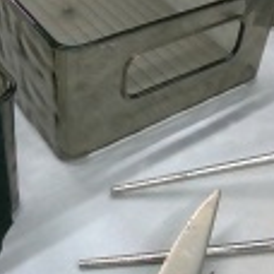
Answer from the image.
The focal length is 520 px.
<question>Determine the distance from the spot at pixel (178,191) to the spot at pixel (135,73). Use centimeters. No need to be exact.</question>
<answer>~10 centimeters</answer>
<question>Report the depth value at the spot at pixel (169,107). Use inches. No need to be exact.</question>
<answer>~12 inches</answer>
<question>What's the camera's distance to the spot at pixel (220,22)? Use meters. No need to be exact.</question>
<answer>~0.28 meters</answer>
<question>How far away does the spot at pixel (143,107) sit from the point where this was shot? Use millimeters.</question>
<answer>~289 millimeters</answer>
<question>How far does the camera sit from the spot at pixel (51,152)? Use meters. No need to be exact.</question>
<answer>~0.29 meters</answer>
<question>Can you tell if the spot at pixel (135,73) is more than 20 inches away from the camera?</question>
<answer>no</answer>
